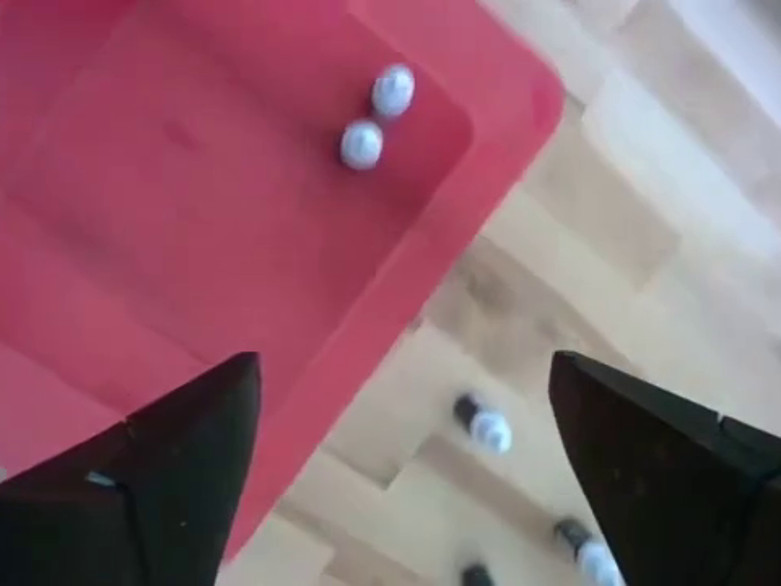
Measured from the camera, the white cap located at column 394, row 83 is 22.3 cm away.
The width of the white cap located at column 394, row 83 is 1.8 cm.
